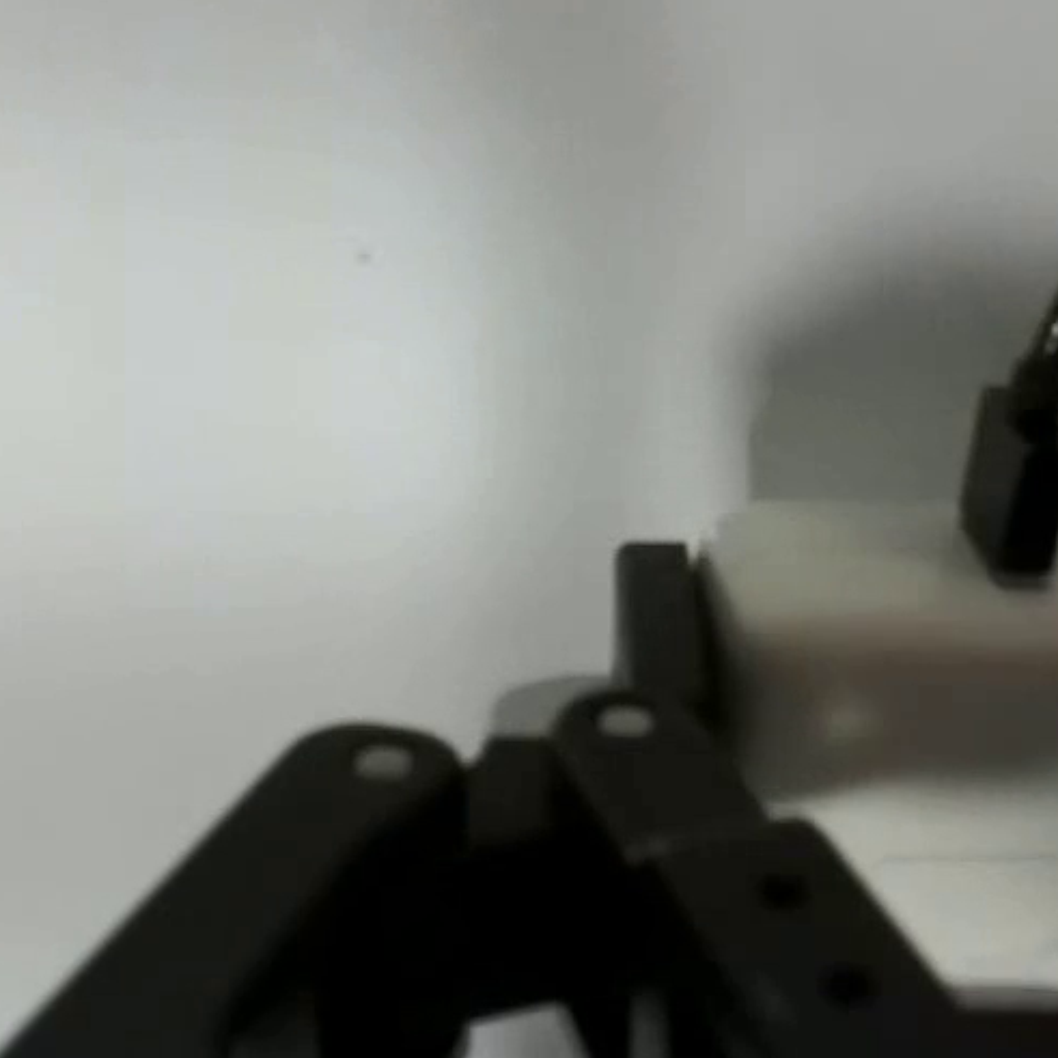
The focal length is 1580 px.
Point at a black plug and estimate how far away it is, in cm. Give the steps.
Location: (1020, 447)
Opposite edges: (998, 578), (1042, 365)
Size in pixels = √((1042 − 998)² + (578 − 365)²) = 217 px
Actual size ≈ 2.2 cm
Distance = focal length × actual size ÷ size in pixels = 1580 × 2.2 ÷ 217 = 16.0 cm
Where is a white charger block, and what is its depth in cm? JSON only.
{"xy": [944, 694], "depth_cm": 14.3}
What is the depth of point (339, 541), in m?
0.199
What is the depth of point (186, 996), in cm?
9.3
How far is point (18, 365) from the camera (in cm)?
18.5
